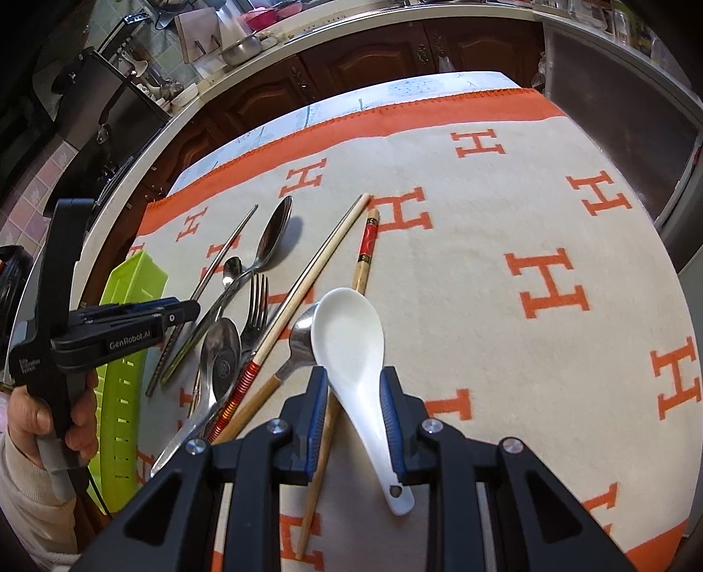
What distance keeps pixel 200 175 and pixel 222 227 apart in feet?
0.793

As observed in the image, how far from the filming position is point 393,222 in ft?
0.625

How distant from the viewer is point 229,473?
0.060m

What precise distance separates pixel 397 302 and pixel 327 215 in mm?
101

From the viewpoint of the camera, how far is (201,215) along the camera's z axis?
0.312 metres

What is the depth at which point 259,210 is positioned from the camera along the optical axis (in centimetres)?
25.8

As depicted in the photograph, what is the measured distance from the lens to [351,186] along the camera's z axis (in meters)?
0.225

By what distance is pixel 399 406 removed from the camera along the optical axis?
0.089 meters

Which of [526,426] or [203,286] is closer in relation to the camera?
[526,426]

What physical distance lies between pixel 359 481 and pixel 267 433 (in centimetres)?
7.8

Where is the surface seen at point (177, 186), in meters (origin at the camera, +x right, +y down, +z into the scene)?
(-0.360, -0.215, 0.452)

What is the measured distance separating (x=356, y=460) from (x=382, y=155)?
0.247 metres

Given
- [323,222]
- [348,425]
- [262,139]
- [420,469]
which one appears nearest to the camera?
[420,469]

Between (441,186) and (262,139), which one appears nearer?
(441,186)

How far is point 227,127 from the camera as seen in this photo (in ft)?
2.463

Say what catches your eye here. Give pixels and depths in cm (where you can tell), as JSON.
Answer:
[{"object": "orange-and-cream cloth", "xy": [550, 220], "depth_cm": 14.8}, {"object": "pale chopstick", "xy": [318, 475]}, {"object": "white ceramic spoon", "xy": [347, 335], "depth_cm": 14.3}, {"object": "tray", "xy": [130, 274]}, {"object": "coil-wrapped chopstick", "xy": [307, 287], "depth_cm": 18.4}]

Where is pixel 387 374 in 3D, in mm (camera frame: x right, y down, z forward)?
(15, 38, 111)

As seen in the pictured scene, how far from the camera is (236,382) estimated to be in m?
0.162
